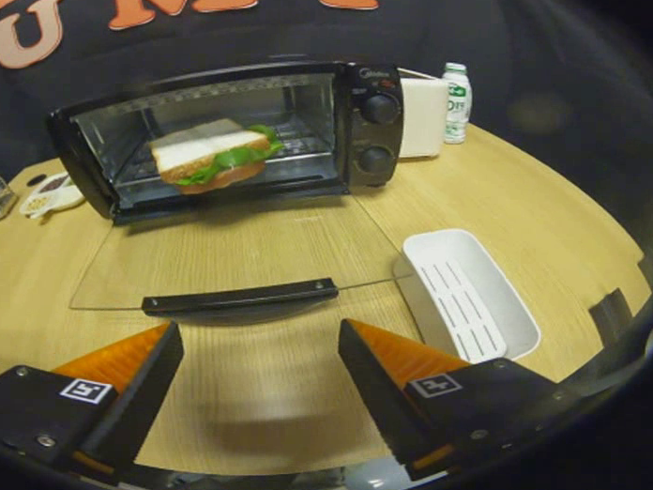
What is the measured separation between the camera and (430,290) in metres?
0.225

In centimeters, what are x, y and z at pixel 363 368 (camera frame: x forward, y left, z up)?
(12.2, -1.8, -6.0)

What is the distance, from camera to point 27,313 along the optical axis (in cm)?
21.2

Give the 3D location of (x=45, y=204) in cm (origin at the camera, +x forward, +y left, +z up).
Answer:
(37.1, 49.1, 7.5)

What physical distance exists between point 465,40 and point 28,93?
140.4 cm

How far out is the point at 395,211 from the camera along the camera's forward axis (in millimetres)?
372

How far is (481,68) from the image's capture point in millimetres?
757

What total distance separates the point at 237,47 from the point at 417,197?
64.9cm

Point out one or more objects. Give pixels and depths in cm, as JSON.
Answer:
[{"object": "desk", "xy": [260, 399], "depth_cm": 20.0}, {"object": "black toaster oven", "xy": [231, 142], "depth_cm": 28.4}, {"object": "white box", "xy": [424, 117], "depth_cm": 39.6}]

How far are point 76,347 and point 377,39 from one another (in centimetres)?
97.1

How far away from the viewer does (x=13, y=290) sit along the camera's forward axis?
0.230 metres

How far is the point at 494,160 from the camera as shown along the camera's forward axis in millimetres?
514

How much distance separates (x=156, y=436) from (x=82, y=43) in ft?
3.274

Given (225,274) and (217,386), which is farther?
(225,274)

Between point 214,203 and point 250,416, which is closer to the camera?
point 250,416

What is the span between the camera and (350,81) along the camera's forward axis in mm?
252

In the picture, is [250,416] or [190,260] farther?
[190,260]

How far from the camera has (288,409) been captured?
19.6cm
